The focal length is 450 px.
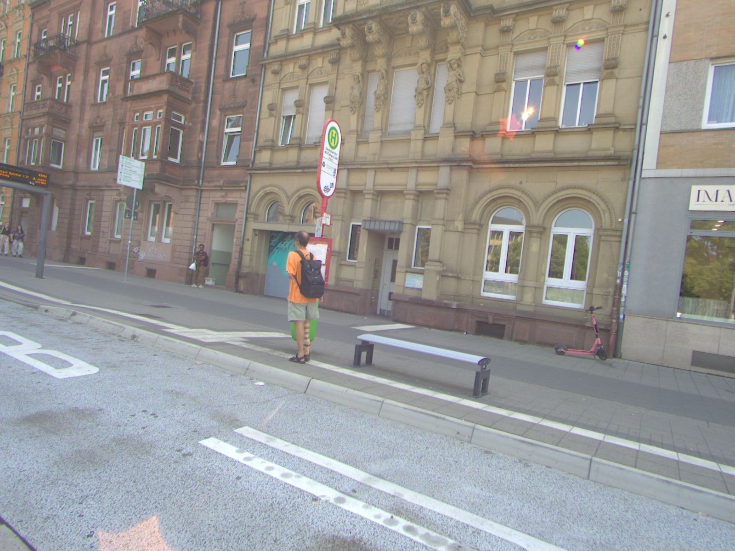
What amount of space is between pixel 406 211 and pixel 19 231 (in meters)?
24.2

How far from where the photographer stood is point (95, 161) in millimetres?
25862

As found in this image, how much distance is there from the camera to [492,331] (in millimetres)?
13149

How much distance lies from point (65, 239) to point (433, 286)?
22849mm

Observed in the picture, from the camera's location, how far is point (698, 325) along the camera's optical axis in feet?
33.5

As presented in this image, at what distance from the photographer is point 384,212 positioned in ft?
49.5

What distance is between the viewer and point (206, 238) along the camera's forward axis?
19736 mm

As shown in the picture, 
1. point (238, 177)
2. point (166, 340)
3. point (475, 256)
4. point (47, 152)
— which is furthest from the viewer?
point (47, 152)

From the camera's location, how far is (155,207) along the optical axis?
2225 centimetres

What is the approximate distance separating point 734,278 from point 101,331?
22578mm

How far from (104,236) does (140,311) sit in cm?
1683

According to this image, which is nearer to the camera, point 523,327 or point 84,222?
point 523,327

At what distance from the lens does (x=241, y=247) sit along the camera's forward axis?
18360 millimetres

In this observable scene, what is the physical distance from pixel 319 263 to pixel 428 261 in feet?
25.5

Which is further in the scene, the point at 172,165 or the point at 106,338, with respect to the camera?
the point at 172,165

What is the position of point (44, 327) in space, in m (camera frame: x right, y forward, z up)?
(-5.26, 7.44, -0.81)

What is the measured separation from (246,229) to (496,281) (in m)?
10.2

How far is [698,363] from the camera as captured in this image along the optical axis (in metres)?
10.2

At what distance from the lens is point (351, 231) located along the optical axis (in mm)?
15699

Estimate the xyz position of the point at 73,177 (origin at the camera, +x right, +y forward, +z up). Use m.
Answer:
(-16.52, 25.90, 5.28)

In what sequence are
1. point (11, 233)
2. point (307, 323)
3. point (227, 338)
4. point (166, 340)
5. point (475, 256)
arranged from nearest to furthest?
point (307, 323) < point (166, 340) < point (227, 338) < point (475, 256) < point (11, 233)

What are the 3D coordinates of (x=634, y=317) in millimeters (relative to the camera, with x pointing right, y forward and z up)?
(6495, 10901, -977)

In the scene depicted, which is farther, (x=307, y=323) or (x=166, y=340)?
(x=166, y=340)
